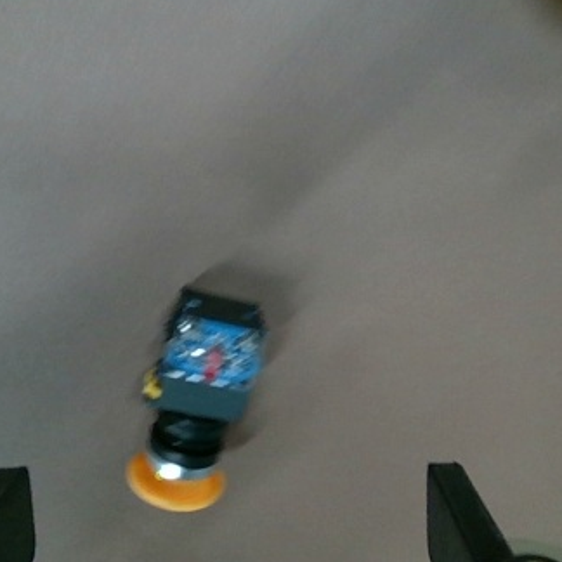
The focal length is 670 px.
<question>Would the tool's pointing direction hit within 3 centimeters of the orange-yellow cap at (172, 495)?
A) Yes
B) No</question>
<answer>B</answer>
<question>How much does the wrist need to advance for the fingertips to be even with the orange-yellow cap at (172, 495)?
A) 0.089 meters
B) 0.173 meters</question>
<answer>A</answer>
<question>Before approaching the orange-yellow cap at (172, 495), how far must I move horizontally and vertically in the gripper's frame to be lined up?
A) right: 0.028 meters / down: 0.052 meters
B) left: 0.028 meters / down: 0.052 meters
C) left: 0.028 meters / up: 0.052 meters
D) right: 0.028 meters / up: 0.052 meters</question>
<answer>B</answer>
